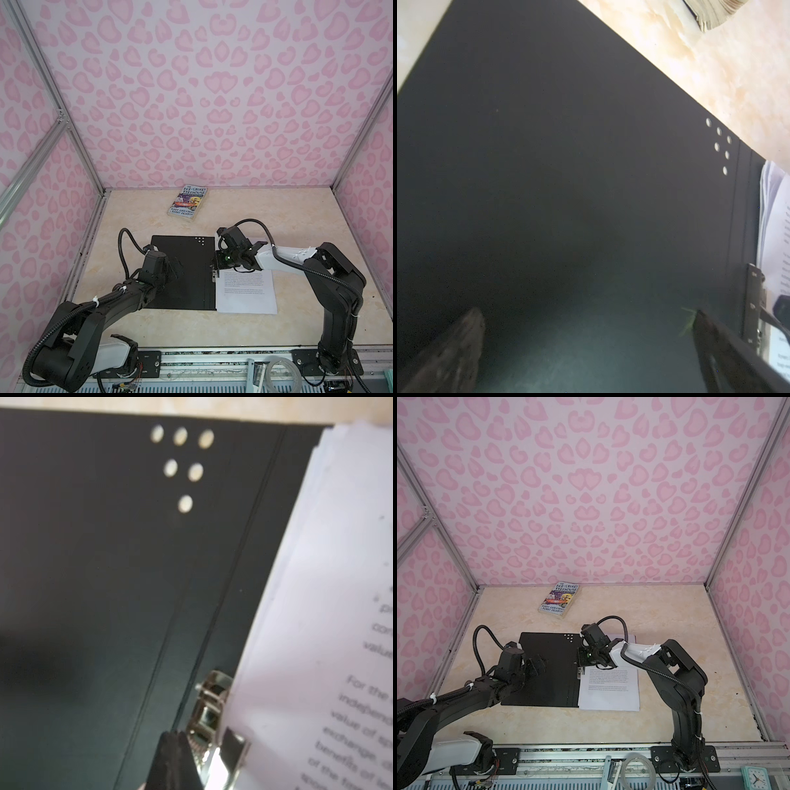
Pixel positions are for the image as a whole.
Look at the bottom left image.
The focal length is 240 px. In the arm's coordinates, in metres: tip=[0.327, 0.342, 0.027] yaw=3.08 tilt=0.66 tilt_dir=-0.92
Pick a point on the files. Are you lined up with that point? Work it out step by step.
Files: pixel (378, 632)
Spot straight below the gripper: (187, 726)
Error right in the picture ~ 0.071 m
Error up in the picture ~ 0.043 m
Picture right, in the arm's axes = (cos(yaw), sin(yaw)) = (cos(3.08), sin(3.08)) = (-0.998, 0.062)
Picture up, in the arm's axes = (-sin(yaw), cos(yaw)) = (-0.062, -0.998)
Move = error right * picture right + error up * picture up = 0.071 * (-0.998, 0.062) + 0.043 * (-0.062, -0.998) = (-0.074, -0.039) m
Target = tip + move = (0.327, 0.342) + (-0.074, -0.039) = (0.253, 0.303) m
Length of the move = sqrt((-0.074)**2 + (-0.039)**2) = 0.084 m
Lined up (within 0.02 m)? 0.084 >= 0.02, so no
